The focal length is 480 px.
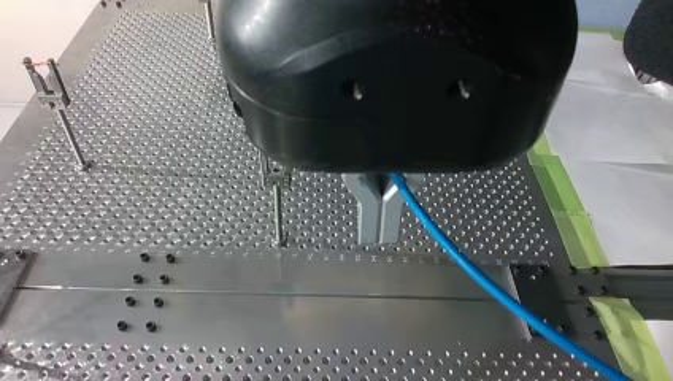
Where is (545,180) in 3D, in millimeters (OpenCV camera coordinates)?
(311, -39, 740)

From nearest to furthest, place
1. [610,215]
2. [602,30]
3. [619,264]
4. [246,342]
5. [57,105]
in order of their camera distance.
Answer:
[246,342]
[57,105]
[619,264]
[610,215]
[602,30]

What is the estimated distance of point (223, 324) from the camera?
53.3 centimetres

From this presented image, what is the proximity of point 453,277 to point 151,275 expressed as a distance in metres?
0.363

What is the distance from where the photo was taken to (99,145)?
71.0 centimetres

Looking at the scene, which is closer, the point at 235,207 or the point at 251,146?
the point at 235,207

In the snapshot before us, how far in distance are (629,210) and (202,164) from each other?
631mm

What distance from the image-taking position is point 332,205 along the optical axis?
0.662 meters

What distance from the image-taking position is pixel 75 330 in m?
0.515

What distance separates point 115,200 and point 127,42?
407 millimetres

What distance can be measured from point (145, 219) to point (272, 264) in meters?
0.179

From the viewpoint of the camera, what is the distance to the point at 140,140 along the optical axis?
724mm

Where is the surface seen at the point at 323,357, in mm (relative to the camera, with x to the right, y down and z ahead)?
(-20, 163, 517)

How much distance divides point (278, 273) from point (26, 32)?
100.1 centimetres

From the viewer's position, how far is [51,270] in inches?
22.13

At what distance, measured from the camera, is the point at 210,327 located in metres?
0.529

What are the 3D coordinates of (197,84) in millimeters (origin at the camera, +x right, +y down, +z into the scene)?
(-247, -206, 826)

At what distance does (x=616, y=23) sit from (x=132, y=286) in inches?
45.31

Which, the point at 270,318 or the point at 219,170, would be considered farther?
the point at 219,170

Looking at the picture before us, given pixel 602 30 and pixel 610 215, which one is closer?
pixel 610 215

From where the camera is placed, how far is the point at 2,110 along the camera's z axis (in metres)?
0.892

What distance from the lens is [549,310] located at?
0.576m

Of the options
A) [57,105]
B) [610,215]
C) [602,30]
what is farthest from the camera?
[602,30]
